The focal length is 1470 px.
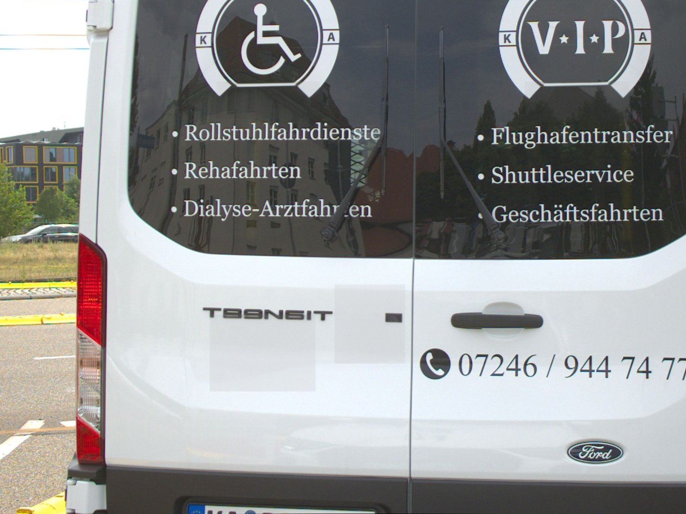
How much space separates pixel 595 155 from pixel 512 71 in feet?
1.03

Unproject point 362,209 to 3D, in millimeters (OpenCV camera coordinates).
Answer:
(52, -124, 3878)

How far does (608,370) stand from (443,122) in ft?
2.51

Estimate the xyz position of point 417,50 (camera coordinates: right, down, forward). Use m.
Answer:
(0.19, -0.53, 3.77)

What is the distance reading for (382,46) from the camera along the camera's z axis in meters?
3.99

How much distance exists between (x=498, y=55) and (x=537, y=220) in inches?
17.9

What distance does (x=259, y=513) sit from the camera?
3.84 metres

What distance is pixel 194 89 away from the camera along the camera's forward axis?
158 inches

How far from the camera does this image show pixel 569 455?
371 centimetres

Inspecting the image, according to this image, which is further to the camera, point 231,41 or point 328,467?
point 231,41

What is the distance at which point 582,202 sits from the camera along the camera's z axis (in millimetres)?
3796

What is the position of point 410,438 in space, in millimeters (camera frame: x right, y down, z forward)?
(176, 467, 3809)

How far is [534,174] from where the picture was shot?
152 inches

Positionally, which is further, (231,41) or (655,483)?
(231,41)

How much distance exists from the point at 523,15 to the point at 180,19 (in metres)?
0.92

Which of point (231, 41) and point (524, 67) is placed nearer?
point (524, 67)

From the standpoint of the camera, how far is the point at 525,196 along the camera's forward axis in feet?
12.5

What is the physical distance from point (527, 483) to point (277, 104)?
4.05 ft

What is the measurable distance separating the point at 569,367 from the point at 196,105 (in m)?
1.26

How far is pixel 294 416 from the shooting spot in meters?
3.87

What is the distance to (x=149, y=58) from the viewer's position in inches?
161
